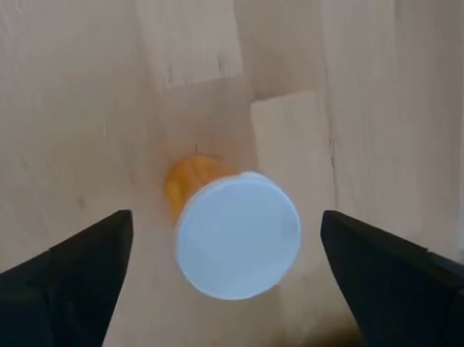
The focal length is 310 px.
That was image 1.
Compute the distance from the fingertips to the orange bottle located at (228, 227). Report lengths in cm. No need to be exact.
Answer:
Approx. 1 centimeter
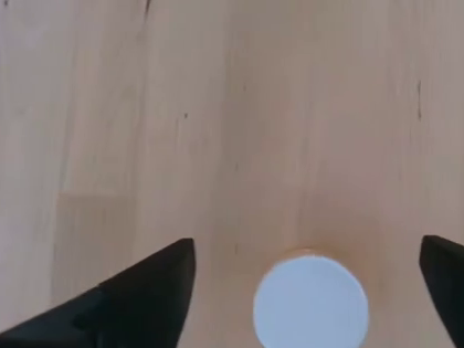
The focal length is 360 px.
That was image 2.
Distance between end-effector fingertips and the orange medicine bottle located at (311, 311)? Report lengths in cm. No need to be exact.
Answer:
Approx. 4 centimeters
